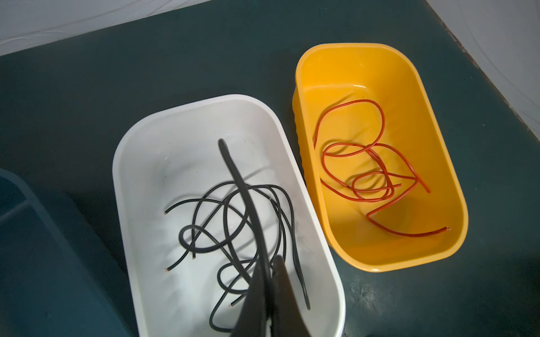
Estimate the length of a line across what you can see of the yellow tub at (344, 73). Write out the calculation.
Real size ≈ 24.4 cm
Edge pixels: (332, 43), (411, 266)
Size in pixels = √((411 - 332)² + (266 - 43)²) = 237 px
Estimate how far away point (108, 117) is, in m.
0.246
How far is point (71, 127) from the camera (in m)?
0.238
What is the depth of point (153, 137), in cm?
19.7
